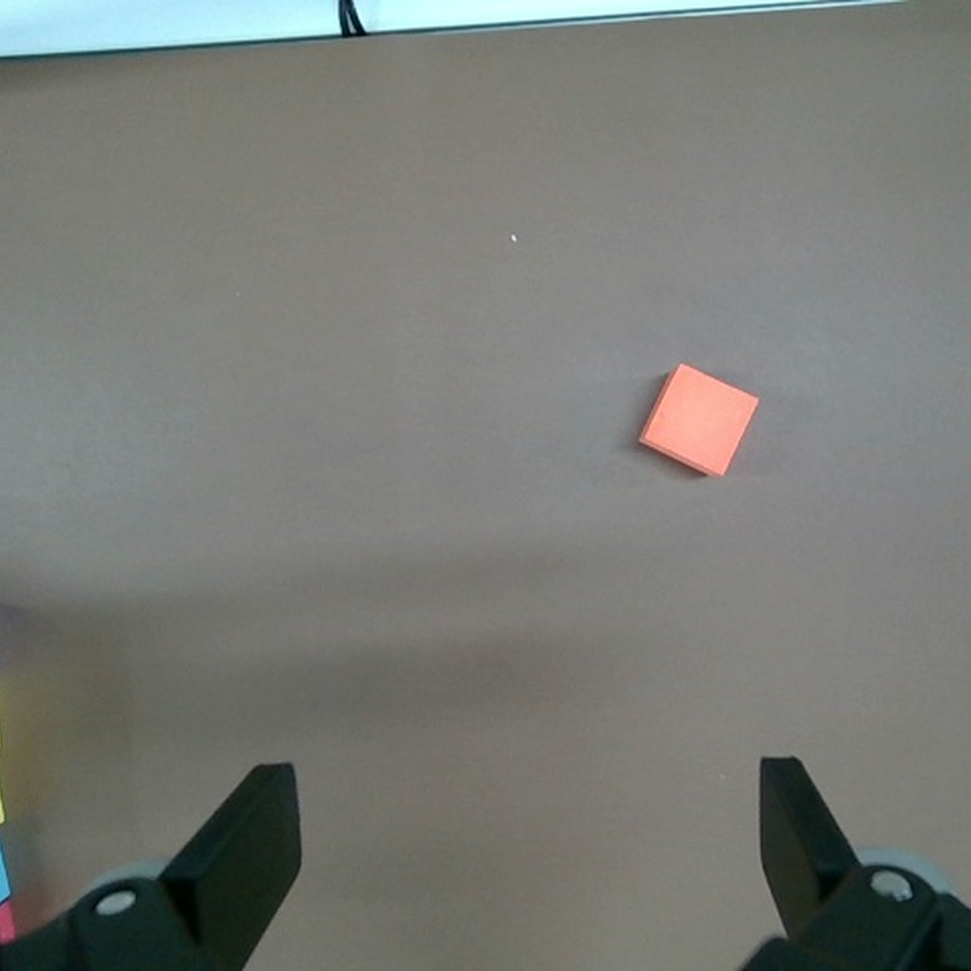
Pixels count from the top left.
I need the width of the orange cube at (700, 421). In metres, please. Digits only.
0.065

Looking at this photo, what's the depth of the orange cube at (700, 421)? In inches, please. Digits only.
21.7

